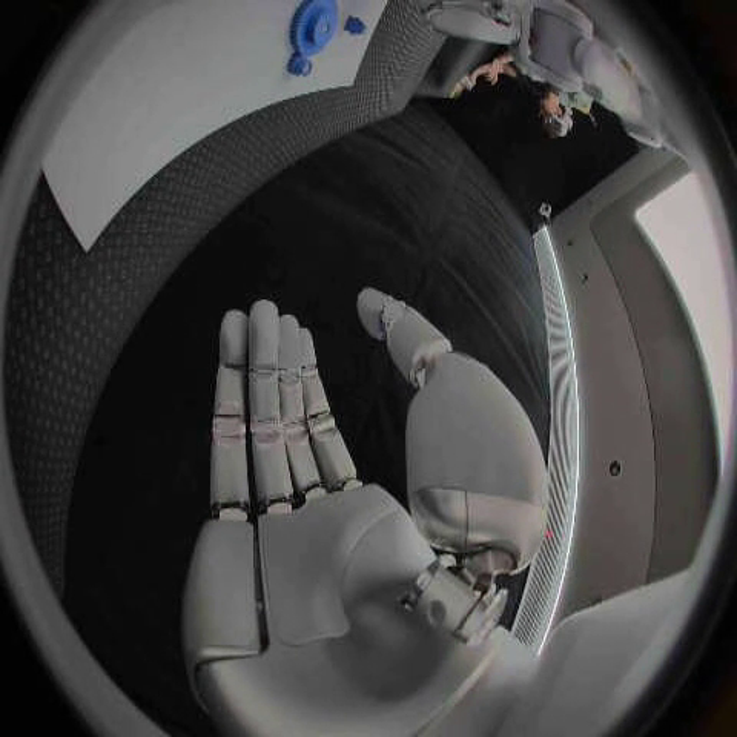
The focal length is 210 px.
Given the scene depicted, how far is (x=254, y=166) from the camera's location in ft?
0.638

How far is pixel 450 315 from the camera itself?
92.7 centimetres

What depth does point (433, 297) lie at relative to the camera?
888mm

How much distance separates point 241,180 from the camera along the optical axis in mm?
192

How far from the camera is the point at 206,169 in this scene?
0.134 metres

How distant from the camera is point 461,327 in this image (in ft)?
3.136

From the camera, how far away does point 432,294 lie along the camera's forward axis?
88.8 centimetres
